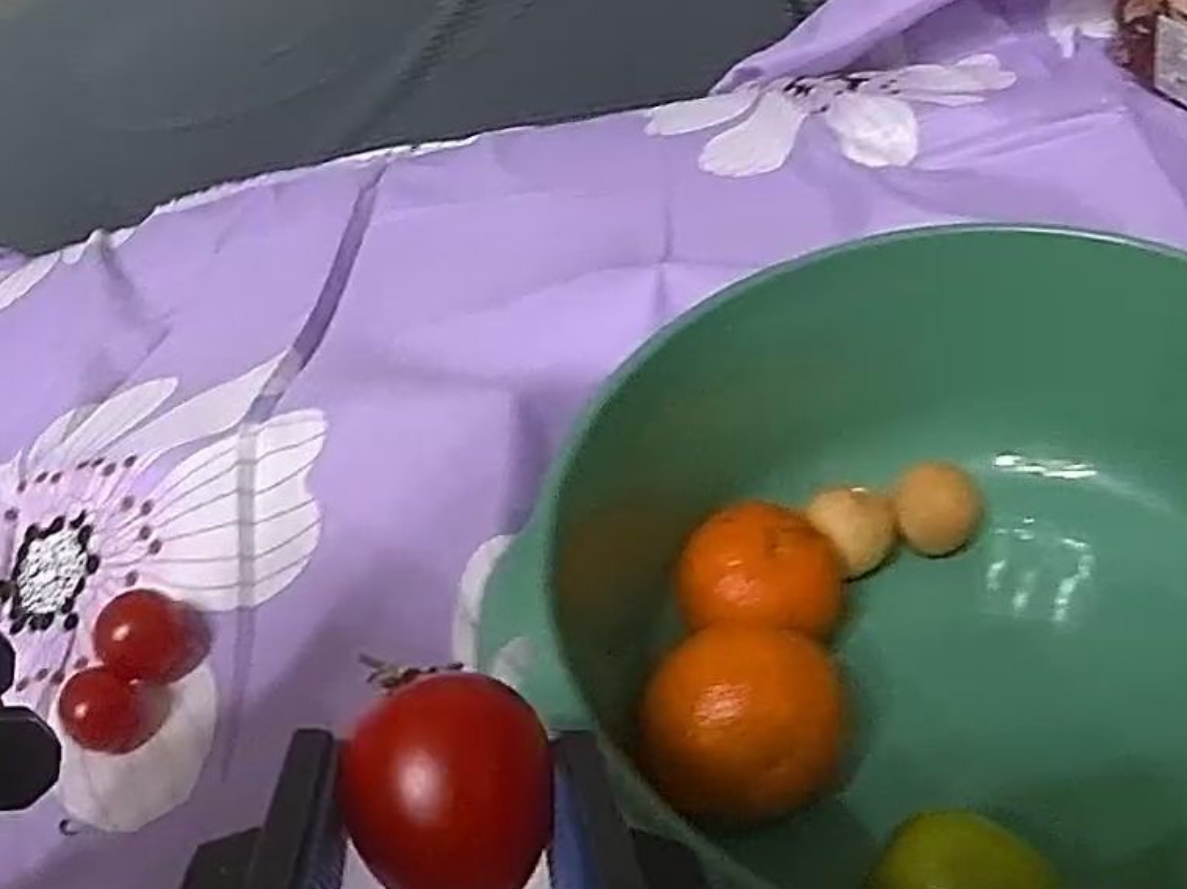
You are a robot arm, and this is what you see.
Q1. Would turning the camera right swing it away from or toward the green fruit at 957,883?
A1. toward

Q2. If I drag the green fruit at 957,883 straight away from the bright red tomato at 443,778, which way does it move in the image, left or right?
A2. right

